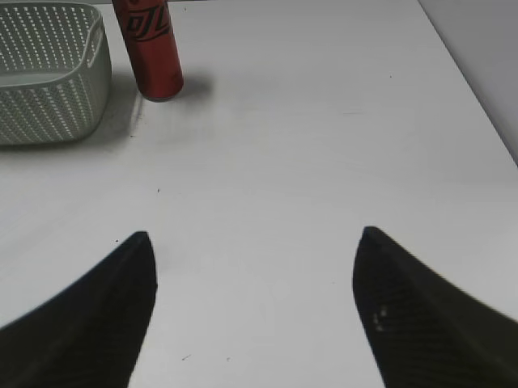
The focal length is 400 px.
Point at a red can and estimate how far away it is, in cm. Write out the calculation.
Location: (150, 48)
Endpoints: (128, 53), (174, 39)
Apparent size = √((174 - 128)² + (53 - 39)²) = 48 px
Physical size ≈ 5.8 cm
Distance from the camera = focal length · physical size / apparent size = 400 · 5.8 / 48 = 48.3 cm
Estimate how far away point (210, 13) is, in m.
0.673
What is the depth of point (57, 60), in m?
0.548
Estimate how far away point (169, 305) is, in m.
0.344
